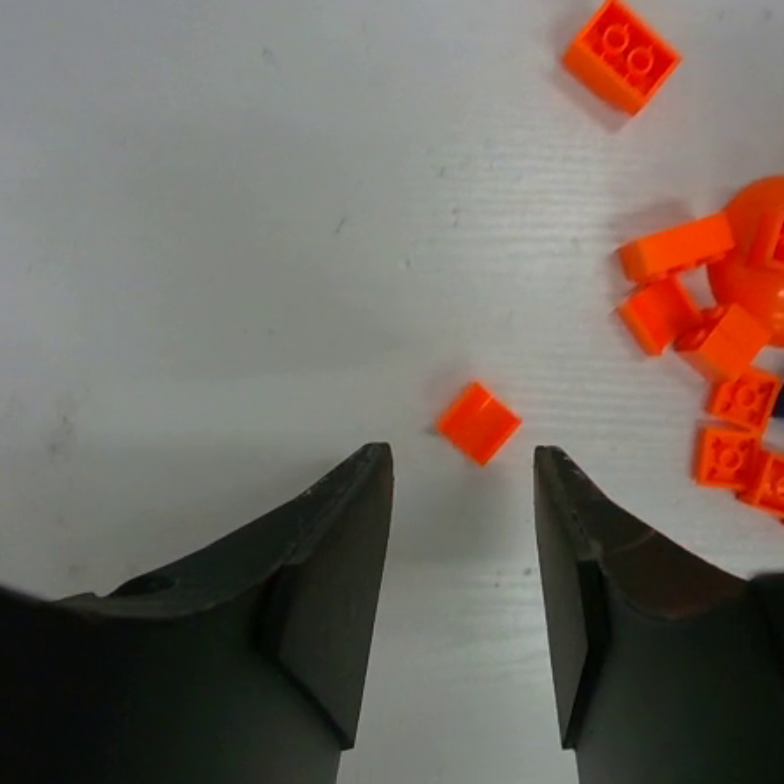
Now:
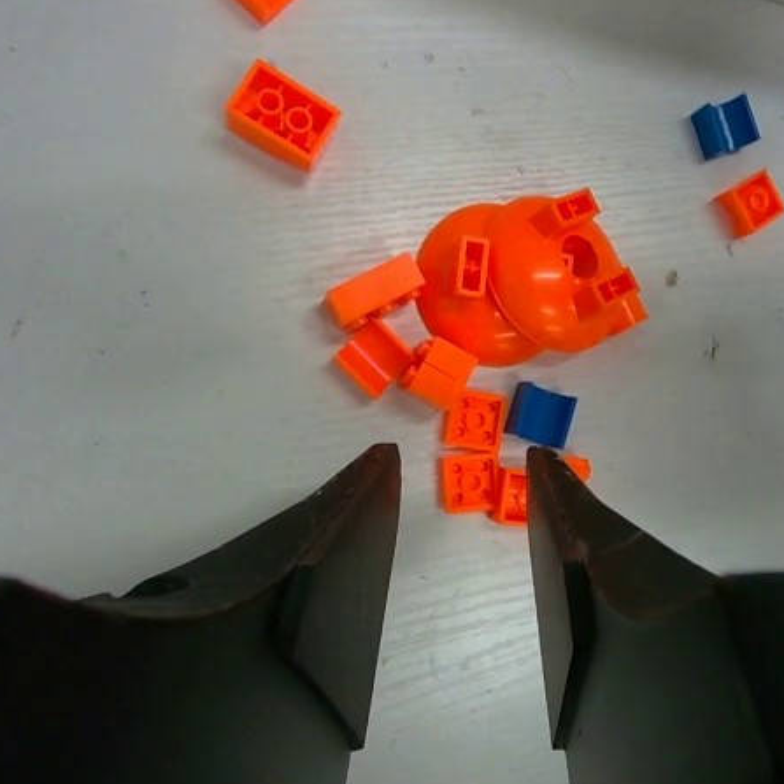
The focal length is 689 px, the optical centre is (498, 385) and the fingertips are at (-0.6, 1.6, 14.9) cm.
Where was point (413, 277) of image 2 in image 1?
[723, 239]
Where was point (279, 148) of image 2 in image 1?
[613, 87]
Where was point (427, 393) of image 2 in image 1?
[713, 359]
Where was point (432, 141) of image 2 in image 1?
[754, 102]
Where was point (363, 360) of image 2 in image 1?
[651, 314]
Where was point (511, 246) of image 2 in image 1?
out of view
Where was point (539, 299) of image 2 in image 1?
out of view
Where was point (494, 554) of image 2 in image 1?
[731, 536]
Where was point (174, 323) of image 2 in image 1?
[477, 246]
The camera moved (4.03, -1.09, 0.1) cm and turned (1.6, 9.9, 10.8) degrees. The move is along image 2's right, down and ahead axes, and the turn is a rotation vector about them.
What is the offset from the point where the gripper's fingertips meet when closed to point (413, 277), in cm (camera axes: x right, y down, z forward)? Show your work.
Match in image 1: (723, 239)
Lens distortion: small
Without the rotation = (723, 239) rotated by (-1.6, -9.9, -10.8) degrees = (569, 237)
Disparity in x = 569 - 413 = 156 px
Pixels from centre = 569 - 498 = 71 px
Depth = (focal length * move right - pixels from centre * move ahead) / disparity = (689 * 4.03 - 71 * 0.1) / 156 = (2776.67 - 7.1) / 156 = 2769.57 / 156 = 17.8 cm
Right of the camera = (x - centre x) * depth / focal length = (413 - 498) * 17.8 / 689 = -2.2 cm
Down from the camera = (y - centre y) * depth / focal length = (277 - 385) * 17.8 / 689 = -2.8 cm
Offset = (right, down, depth) - fingertips = (-2.2, -2.8, 17.8) - (-0.6, 1.6, 14.9) = (-1.6, -4.4, 2.9) cm
If I closed now, would that point be between the fingertips? no
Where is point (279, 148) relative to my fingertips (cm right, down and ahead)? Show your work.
Match in image 1: (613, 87)
Lens distortion: small
Without the rotation = (613, 87) rotated by (-1.6, -9.9, -10.8) degrees = (438, 107)
Disparity in x = 438 - 279 = 159 px
Pixels from centre = 438 - 498 = -60 px
Depth = (focal length * move right - pixels from centre * move ahead) / disparity = (689 * 4.03 - (-60) * 0.1) / 159 = (2776.67 - (-6)) / 159 = 2782.67 / 159 = 17.5 cm
Right of the camera = (x - centre x) * depth / focal length = (279 - 498) * 17.5 / 689 = -5.6 cm
Down from the camera = (y - centre y) * depth / focal length = (148 - 385) * 17.5 / 689 = -6.0 cm
Offset = (right, down, depth) - fingertips = (-5.6, -6.0, 17.5) - (-0.6, 1.6, 14.9) = (-5.0, -7.6, 2.6) cm
If I closed now, would that point be between the fingertips? no
